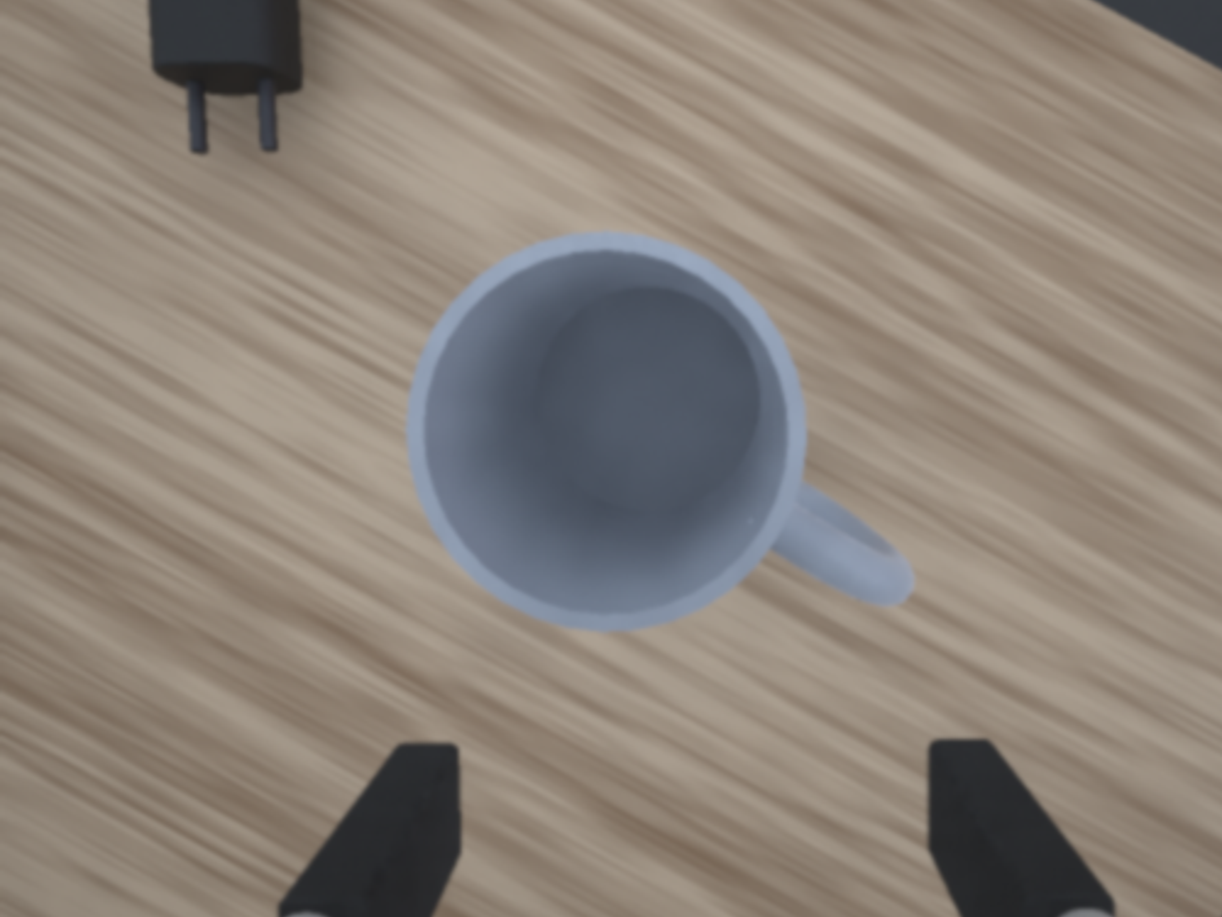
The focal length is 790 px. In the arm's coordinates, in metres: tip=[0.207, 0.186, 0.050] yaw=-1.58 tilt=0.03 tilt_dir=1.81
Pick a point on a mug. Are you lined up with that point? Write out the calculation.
Mug: pixel (624, 441)
Going straight down, the gripper lands at: (704, 582)
Error right in the image ≈ -0.022 m
Error up in the image ≈ 0.041 m
Image right, in the arm's axes = (cos(yaw), sin(yaw)) = (cos(-1.58), sin(-1.58)) = (-0.009, -1.000)
Image up, in the arm's axes = (-sin(yaw), cos(yaw)) = (1.000, -0.009)
Move = error right × image right + error up × image up = -0.022 × (-0.009, -1.000) + 0.041 × (1.000, -0.009) = (0.041, 0.022) m
Goal = tip + move = (0.207, 0.186) + (0.041, 0.022) = (0.248, 0.208) m
Length of the move = √(0.041² + 0.022²) = 0.047 m
Lined up (within 0.02 m)? 0.047 ≥ 0.02, so no
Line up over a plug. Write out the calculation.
Plug: pixel (223, 18)
Going straight down, the gripper lands at: (704, 582)
Error right in the image ≈ -0.117 m
Error up in the image ≈ 0.149 m
Image right, in the arm's axes = (cos(yaw), sin(yaw)) = (cos(-1.58), sin(-1.58)) = (-0.009, -1.000)
Image up, in the arm's axes = (-sin(yaw), cos(yaw)) = (1.000, -0.009)
Move = error right × image right + error up × image up = -0.117 × (-0.009, -1.000) + 0.149 × (1.000, -0.009) = (0.150, 0.116) m
Goal = tip + move = (0.207, 0.186) + (0.150, 0.116) = (0.357, 0.302) m
Length of the move = √(0.150² + 0.116²) = 0.190 m
Lined up already (within 0.02 m)? 0.190 ≥ 0.02, so no
